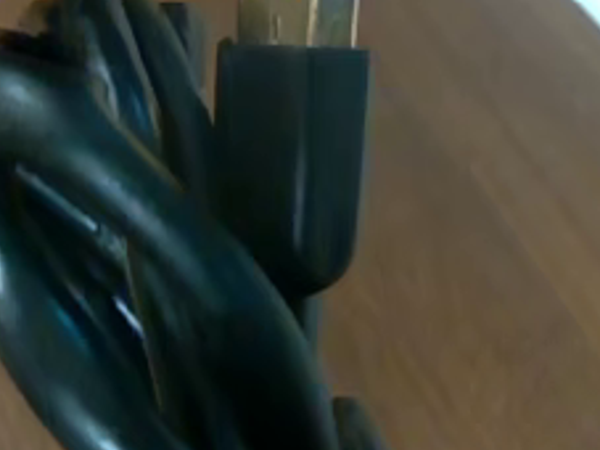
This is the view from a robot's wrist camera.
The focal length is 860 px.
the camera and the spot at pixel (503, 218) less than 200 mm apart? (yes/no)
No.
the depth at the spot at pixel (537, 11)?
551 mm.
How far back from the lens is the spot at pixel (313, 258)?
91 mm.
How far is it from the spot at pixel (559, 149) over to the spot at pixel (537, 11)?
117 mm.
